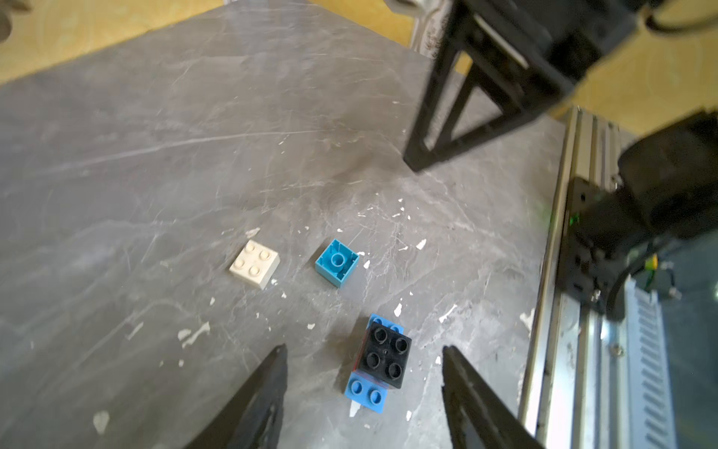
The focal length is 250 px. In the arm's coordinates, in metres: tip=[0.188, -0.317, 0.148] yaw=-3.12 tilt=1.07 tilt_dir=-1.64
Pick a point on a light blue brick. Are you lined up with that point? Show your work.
Light blue brick: at (337, 263)
Spot straight below the gripper: (334, 380)
Error right in the image ≈ -0.003 m
Error up in the image ≈ 0.094 m
Image right, in the arm's axes = (cos(yaw), sin(yaw)) = (cos(-3.12), sin(-3.12)) = (-1.000, -0.022)
Image up, in the arm's axes = (-sin(yaw), cos(yaw)) = (0.022, -1.000)
Move = error right × image right + error up × image up = -0.003 × (-1.000, -0.022) + 0.094 × (0.022, -1.000) = (0.005, -0.094) m
Goal = tip + move = (0.188, -0.317) + (0.005, -0.094) = (0.193, -0.411) m
Length of the move = √(0.005² + (-0.094)²) = 0.094 m
Lined up (within 0.02 m)? 0.094 ≥ 0.02, so no
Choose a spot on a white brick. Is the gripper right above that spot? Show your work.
White brick: at (253, 265)
Spot straight below the gripper: (334, 380)
Error right in the image ≈ -0.080 m
Error up in the image ≈ 0.084 m
Image right, in the arm's axes = (cos(yaw), sin(yaw)) = (cos(-3.12), sin(-3.12)) = (-1.000, -0.022)
Image up, in the arm's axes = (-sin(yaw), cos(yaw)) = (0.022, -1.000)
Move = error right × image right + error up × image up = -0.080 × (-1.000, -0.022) + 0.084 × (0.022, -1.000) = (0.082, -0.082) m
Goal = tip + move = (0.188, -0.317) + (0.082, -0.082) = (0.270, -0.399) m
Length of the move = √(0.082² + (-0.082)²) = 0.116 m
Lined up (within 0.02 m)? 0.116 ≥ 0.02, so no
